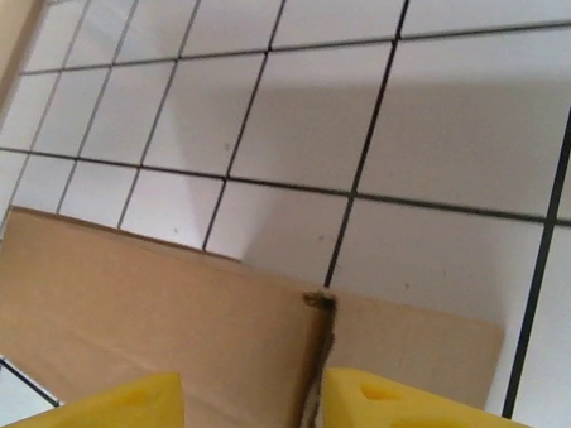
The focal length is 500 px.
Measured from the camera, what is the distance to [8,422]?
15.78 inches

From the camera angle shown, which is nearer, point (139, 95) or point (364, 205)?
point (364, 205)

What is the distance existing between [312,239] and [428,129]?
0.088m

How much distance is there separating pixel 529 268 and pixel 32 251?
20.8 centimetres

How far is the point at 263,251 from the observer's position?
0.312m

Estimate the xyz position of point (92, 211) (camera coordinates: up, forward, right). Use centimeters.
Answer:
(0.2, 42.5, -16.9)

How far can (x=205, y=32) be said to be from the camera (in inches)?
16.28

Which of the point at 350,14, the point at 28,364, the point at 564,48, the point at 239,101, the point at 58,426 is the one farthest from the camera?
the point at 239,101

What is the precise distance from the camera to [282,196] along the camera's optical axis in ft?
1.041

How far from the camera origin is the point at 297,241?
0.988 ft

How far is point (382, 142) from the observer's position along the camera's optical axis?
29.1cm

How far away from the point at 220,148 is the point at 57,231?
0.204 m

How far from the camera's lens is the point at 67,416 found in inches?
2.78

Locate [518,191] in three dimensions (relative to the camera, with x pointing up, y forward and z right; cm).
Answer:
(1.1, 24.3, 10.9)

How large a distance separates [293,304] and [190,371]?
33 mm

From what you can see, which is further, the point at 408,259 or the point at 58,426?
the point at 408,259

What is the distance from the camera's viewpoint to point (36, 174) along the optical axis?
50.0 cm

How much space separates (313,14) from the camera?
0.351m

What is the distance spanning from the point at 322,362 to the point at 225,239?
0.234 metres

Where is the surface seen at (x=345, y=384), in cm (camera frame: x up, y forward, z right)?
(-2.8, 8.3, 1.0)

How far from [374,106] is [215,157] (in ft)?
0.401

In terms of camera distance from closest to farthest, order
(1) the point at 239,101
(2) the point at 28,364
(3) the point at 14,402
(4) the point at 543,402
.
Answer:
(2) the point at 28,364 → (4) the point at 543,402 → (1) the point at 239,101 → (3) the point at 14,402

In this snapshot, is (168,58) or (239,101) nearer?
(239,101)
